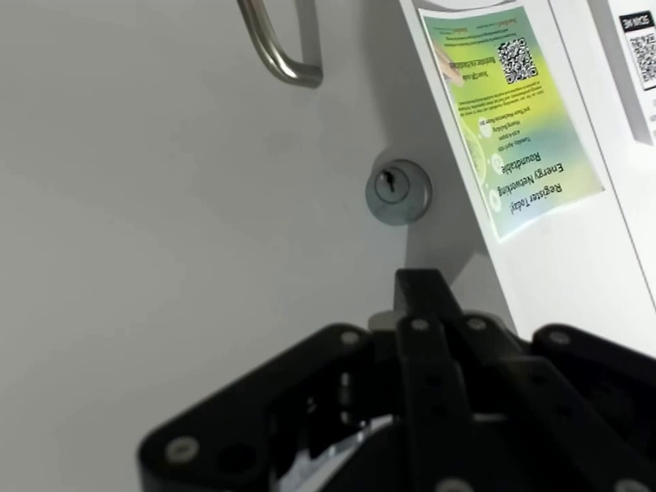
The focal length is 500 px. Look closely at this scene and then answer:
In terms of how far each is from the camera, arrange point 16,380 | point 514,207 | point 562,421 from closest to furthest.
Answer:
point 562,421 < point 16,380 < point 514,207

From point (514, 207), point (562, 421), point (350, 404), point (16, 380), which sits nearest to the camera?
point (562, 421)

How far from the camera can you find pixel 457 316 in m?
0.133

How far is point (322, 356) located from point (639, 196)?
792mm

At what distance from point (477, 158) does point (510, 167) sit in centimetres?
5.6

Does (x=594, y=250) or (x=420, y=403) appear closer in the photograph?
(x=420, y=403)

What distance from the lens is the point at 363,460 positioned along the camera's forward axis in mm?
86

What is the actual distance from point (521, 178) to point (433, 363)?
1.934 ft

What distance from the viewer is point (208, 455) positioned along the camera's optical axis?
0.084 m

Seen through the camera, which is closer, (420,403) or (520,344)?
(420,403)

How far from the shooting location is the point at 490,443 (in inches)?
3.48

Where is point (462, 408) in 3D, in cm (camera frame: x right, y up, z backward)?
(2.4, -2.9, -8.9)

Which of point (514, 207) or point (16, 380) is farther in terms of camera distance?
point (514, 207)

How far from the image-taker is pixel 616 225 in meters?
0.713

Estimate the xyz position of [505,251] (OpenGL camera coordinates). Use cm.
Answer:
(21.4, -0.7, -60.8)

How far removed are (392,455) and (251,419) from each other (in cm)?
2.6

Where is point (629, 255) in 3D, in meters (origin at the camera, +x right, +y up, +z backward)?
(0.428, -0.013, -0.714)

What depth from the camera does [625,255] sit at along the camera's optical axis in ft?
2.331

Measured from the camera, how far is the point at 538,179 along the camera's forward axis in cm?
65.3

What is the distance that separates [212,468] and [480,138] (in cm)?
58.9

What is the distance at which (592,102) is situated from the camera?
73.5 cm

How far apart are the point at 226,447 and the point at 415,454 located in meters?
0.032

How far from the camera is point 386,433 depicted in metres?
0.092
